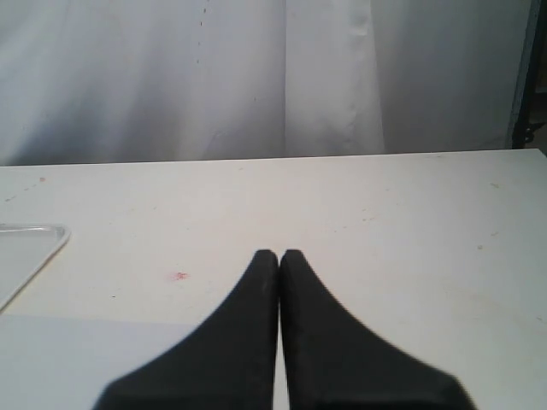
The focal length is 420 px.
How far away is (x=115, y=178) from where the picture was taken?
2.133ft

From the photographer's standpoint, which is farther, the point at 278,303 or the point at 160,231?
the point at 160,231

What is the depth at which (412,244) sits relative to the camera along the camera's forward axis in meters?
0.469

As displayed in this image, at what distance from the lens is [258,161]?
676 millimetres

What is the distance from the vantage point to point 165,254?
1.576ft

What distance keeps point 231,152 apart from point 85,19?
31.0cm

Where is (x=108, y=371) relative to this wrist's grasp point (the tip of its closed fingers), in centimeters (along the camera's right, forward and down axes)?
(-13.7, 23.2, 11.9)

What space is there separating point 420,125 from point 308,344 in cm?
70.9

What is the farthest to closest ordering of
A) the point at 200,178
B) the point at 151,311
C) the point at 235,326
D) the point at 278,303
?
the point at 200,178
the point at 151,311
the point at 278,303
the point at 235,326

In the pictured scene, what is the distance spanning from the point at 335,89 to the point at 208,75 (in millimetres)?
210

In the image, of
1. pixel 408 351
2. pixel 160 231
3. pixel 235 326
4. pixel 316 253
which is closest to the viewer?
pixel 235 326

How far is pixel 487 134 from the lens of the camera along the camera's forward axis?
72.8 centimetres

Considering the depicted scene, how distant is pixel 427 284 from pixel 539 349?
10.3cm

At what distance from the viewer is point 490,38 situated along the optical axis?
657 mm

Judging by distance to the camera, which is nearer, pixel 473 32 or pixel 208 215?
pixel 208 215

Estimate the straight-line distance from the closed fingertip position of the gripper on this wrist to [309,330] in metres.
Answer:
0.047

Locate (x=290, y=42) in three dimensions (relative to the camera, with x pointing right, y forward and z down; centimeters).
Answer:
(2.8, 65.8, -22.5)

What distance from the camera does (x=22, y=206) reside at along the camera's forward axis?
59.4cm

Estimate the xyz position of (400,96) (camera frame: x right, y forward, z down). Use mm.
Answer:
(211, 699, -150)

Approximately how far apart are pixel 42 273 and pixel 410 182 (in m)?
0.471

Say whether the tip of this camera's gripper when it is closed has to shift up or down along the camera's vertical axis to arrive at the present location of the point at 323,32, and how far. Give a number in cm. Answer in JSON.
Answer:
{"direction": "up", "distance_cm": 26.9}

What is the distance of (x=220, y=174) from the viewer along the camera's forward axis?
64.3 cm

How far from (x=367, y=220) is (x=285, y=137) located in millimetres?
268

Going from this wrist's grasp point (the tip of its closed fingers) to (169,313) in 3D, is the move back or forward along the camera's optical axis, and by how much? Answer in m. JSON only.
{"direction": "forward", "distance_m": 0.284}

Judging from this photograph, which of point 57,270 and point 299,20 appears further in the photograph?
point 299,20

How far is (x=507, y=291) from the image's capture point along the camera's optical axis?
0.400 metres

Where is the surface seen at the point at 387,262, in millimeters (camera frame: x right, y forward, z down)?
(121, 445, 80)
